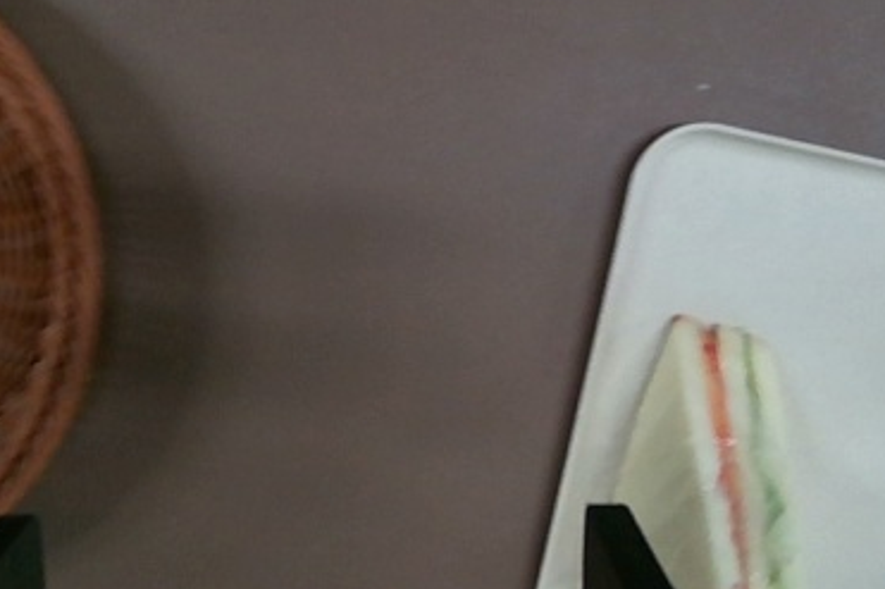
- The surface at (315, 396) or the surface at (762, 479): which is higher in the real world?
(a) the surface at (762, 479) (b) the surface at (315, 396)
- (a) the surface at (762, 479)
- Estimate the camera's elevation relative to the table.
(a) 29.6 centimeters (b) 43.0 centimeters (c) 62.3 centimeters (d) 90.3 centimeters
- (b) 43.0 centimeters
